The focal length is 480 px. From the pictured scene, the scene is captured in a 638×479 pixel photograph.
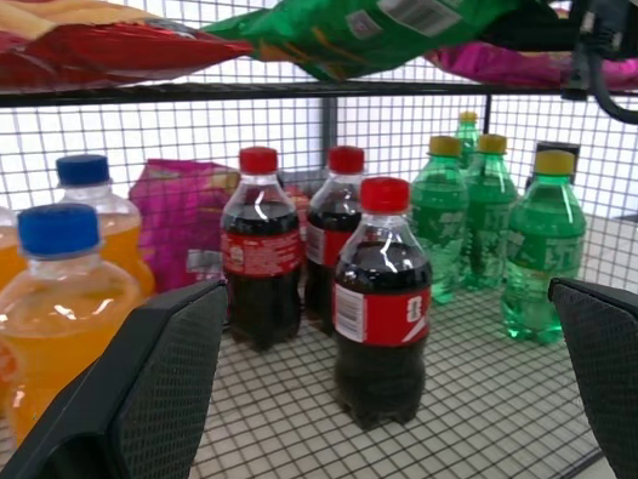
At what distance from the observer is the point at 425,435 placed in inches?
11.61

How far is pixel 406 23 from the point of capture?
0.20 metres

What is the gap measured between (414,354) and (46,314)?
192mm

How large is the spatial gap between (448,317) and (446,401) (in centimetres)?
12.4

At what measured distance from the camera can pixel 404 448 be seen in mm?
284

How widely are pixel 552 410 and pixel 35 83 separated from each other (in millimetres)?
339

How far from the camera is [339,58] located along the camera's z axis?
0.804ft

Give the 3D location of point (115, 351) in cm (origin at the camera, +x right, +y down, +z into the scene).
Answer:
(-2.9, 1.6, 7.1)

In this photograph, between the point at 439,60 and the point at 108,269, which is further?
the point at 439,60

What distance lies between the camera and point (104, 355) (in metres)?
0.07

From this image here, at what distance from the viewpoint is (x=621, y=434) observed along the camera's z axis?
75 millimetres

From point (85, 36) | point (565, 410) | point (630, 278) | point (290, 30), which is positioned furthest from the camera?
point (630, 278)

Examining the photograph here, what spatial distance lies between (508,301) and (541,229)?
0.07m

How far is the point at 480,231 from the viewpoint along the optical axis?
463mm

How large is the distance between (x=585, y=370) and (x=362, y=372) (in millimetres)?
207

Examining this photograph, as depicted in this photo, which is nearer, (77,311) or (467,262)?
(77,311)

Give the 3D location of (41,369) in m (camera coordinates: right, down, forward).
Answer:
(-0.114, 0.054, 0.202)

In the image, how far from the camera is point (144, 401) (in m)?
0.07

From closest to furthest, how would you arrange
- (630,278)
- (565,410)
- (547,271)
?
1. (565,410)
2. (547,271)
3. (630,278)

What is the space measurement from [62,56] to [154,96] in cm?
3.5

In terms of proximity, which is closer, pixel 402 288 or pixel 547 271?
pixel 402 288

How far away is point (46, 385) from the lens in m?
0.20

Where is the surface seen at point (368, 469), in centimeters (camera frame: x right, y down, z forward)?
(2.8, 13.2, 26.9)
